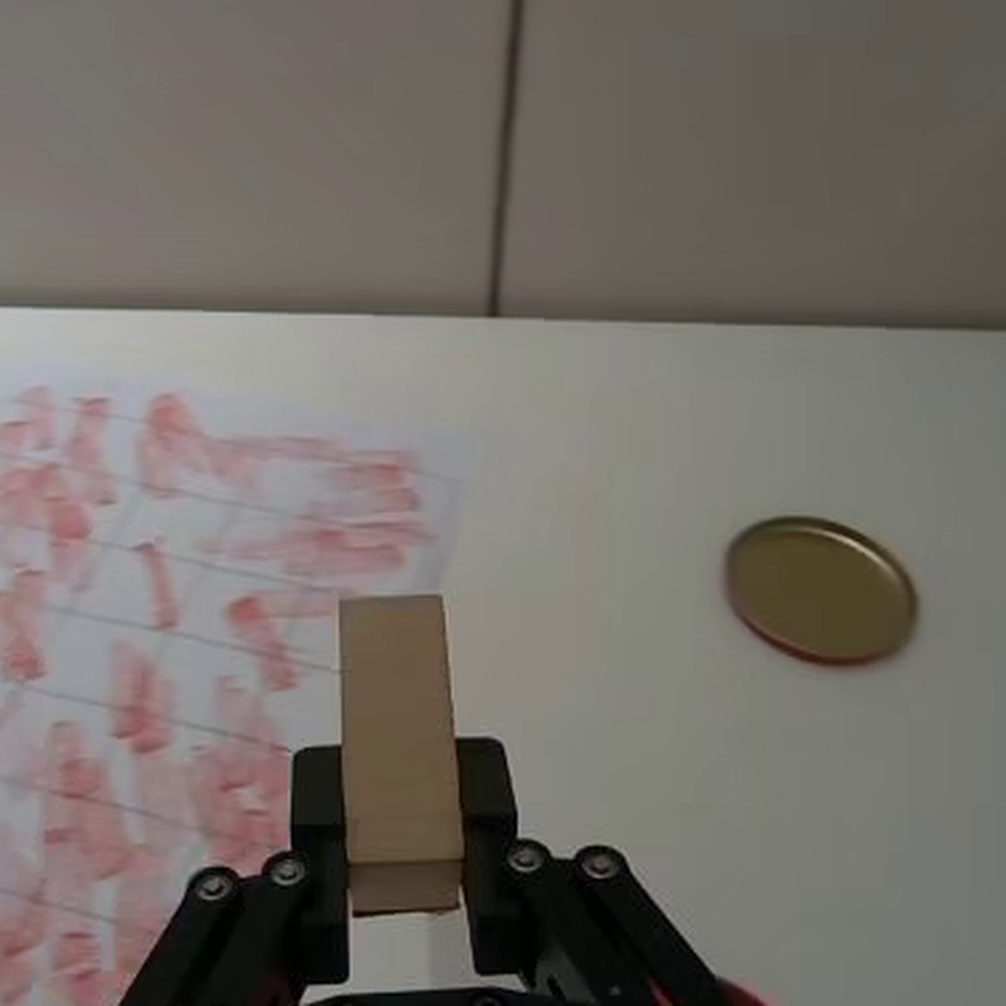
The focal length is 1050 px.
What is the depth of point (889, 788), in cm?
32.8
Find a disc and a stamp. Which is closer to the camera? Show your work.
Disc: at (817, 588), depth: about 37.7 cm
Stamp: at (396, 729), depth: about 16.7 cm
Compare the depths: 16.7 < 37.7
Closer to the camera: stamp
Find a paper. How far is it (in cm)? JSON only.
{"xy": [54, 695], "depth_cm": 34.7}
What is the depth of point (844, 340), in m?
0.476
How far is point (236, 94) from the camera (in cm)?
42.9
